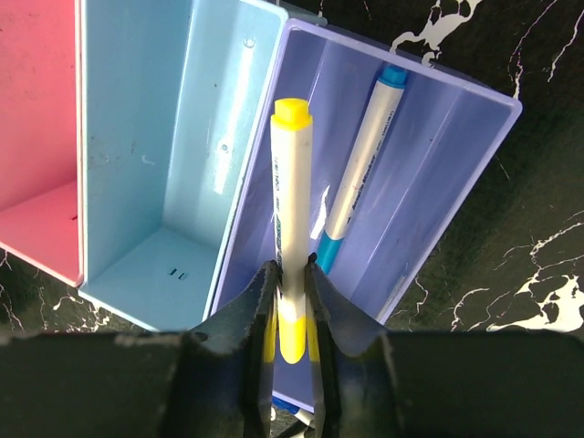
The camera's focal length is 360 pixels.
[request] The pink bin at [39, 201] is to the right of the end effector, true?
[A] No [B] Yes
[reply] A
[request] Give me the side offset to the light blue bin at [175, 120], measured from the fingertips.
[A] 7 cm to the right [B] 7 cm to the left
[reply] B
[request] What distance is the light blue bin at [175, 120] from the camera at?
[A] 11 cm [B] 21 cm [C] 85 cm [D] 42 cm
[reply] B
